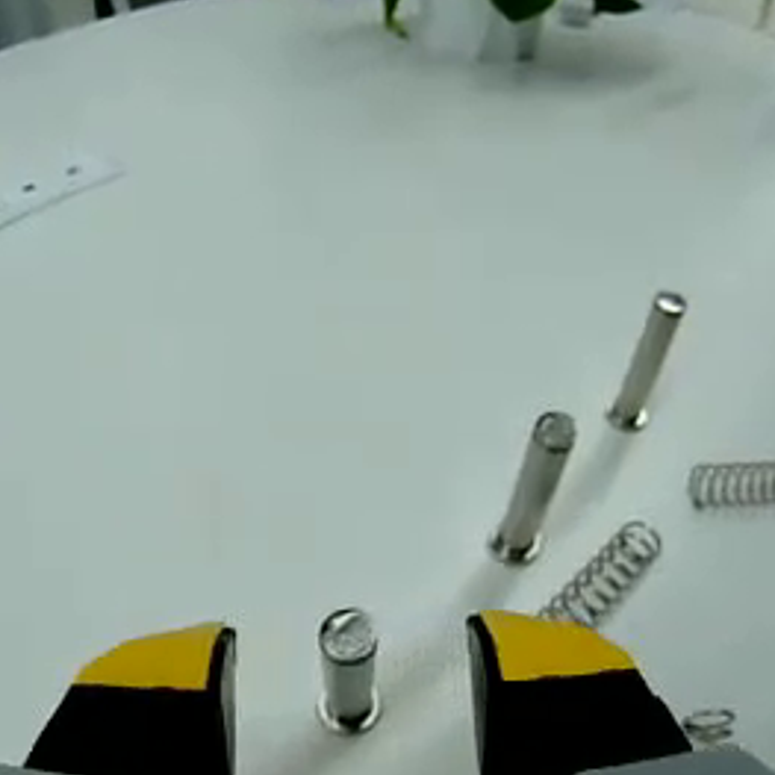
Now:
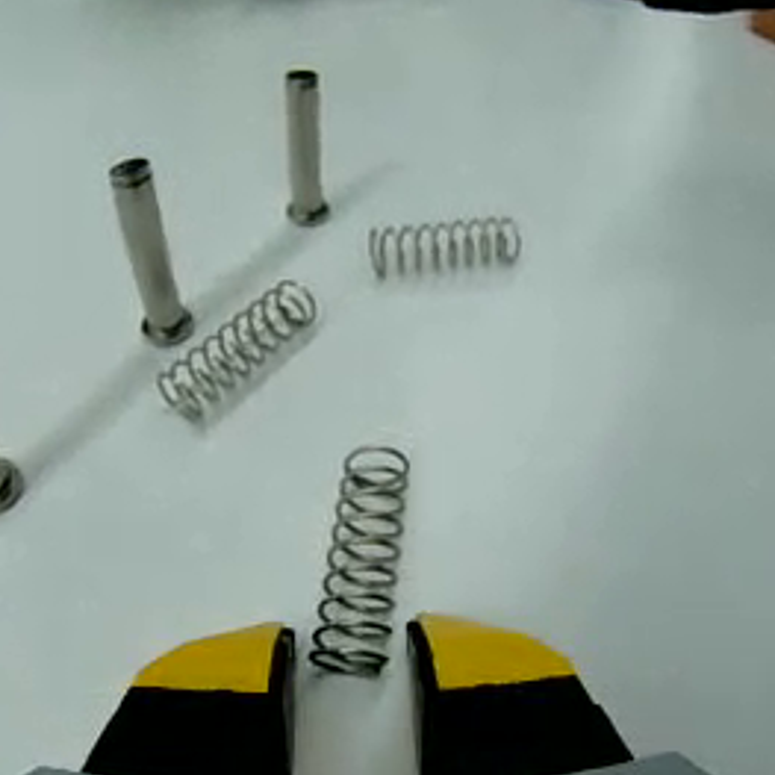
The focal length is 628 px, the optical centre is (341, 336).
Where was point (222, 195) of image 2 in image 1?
[533, 374]
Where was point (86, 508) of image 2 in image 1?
[447, 745]
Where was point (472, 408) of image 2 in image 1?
[765, 659]
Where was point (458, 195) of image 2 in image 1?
[746, 409]
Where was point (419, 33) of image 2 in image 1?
[669, 164]
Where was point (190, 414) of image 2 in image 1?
hidden
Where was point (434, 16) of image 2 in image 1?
[675, 138]
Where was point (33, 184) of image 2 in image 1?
[311, 304]
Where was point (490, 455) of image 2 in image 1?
[774, 704]
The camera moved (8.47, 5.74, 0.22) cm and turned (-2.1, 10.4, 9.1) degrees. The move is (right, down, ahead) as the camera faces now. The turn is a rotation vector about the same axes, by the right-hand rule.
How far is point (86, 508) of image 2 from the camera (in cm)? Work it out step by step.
Same point in image 1: (447, 745)
Lens distortion: too large to triangulate
Estimated depth ≈ 14.8 cm
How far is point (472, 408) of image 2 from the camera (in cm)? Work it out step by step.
Same point in image 1: (765, 659)
Lens distortion: too large to triangulate
Estimated depth ≈ 17.2 cm
